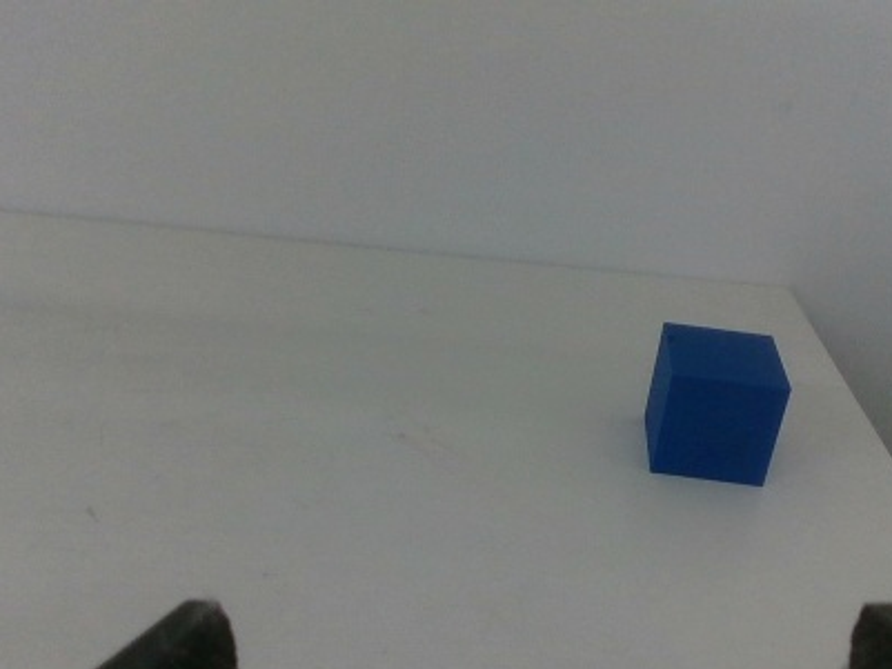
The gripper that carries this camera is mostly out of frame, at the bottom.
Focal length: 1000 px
Determine whether the blue cube near (719, 396) is within 20 cm of the end-effector fingertips. (Y/N)
=> N
